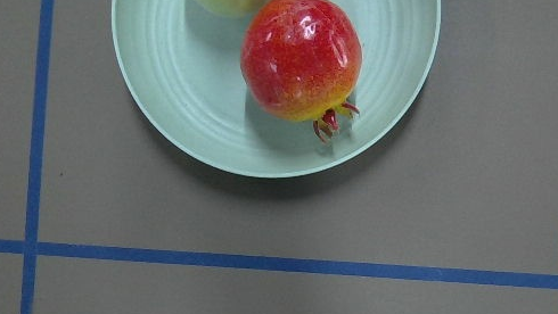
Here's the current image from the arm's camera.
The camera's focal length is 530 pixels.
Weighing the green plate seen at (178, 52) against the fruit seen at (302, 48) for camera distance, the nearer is the fruit.
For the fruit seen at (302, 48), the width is 7.5 centimetres.
